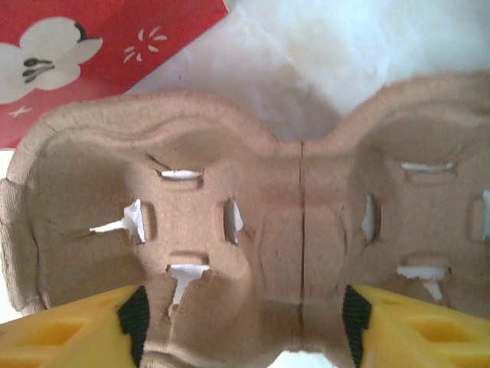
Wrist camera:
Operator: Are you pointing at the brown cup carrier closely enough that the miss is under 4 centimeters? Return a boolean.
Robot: False
